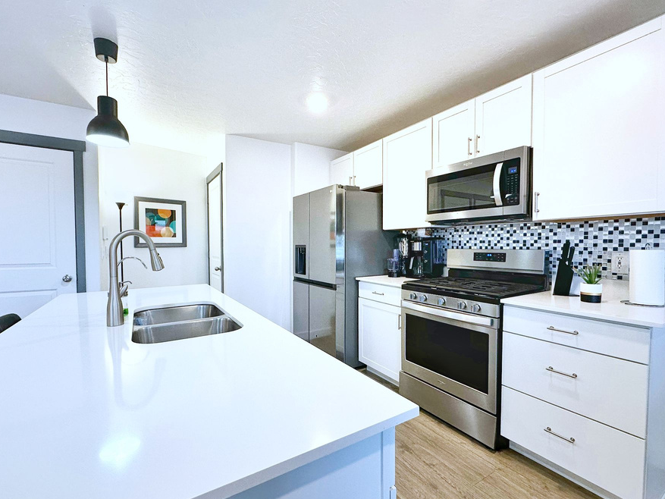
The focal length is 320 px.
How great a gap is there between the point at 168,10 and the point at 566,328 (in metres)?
2.47

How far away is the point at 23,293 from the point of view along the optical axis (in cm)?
261

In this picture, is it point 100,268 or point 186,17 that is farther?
point 100,268

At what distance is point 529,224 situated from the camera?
2306 millimetres

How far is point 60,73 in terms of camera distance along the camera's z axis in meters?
2.19

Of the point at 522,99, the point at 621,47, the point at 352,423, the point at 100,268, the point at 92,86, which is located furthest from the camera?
the point at 100,268

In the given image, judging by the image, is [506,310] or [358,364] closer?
[506,310]

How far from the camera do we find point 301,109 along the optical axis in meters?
2.79

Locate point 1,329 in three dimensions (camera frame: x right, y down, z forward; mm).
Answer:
(-1729, 419, 1654)

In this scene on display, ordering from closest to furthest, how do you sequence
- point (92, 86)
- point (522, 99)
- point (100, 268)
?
point (522, 99)
point (92, 86)
point (100, 268)

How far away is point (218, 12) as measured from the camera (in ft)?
5.33

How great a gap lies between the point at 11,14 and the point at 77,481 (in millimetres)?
2258

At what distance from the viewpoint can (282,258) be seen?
3.78 metres

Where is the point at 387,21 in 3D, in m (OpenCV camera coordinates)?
(0.28, -1.18, 1.71)

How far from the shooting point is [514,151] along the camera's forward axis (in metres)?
2.00

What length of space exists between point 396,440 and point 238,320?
1.28 metres

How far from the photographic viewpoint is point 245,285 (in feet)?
11.5

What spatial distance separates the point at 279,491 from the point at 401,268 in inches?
105

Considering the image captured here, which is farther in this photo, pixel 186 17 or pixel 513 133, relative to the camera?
pixel 513 133

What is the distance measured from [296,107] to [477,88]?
1412mm

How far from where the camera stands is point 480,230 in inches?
104

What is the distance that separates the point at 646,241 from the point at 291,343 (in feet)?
6.54

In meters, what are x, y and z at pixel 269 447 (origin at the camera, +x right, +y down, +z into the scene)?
(-0.11, 0.35, 0.56)
